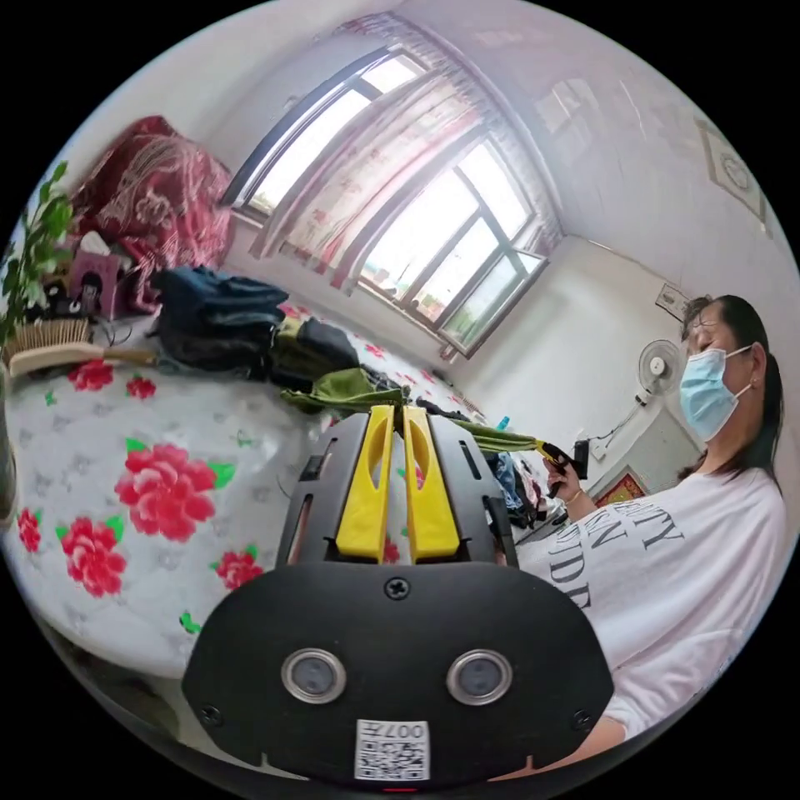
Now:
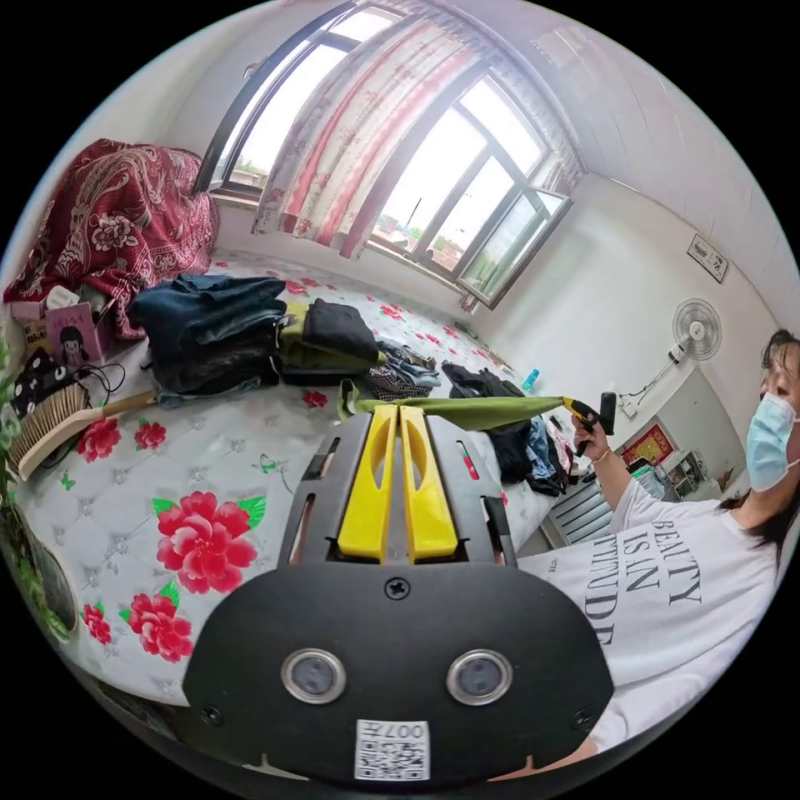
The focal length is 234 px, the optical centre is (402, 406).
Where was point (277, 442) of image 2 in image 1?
[255, 424]
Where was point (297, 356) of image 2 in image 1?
[287, 358]
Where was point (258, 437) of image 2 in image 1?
[239, 416]
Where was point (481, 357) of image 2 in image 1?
[455, 402]
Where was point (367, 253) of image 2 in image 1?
[358, 293]
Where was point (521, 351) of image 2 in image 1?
[493, 399]
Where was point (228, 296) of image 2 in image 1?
[242, 289]
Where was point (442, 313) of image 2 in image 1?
[421, 360]
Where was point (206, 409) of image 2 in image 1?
[196, 382]
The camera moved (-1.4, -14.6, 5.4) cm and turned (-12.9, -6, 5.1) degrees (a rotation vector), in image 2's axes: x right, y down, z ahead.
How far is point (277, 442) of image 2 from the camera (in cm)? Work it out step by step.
Match in image 1: (255, 424)
Lens distortion: too large to triangulate
Depth ≈ 57.1 cm
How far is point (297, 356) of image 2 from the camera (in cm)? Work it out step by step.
Match in image 1: (287, 358)
Lens distortion: too large to triangulate
Depth ≈ 67.7 cm
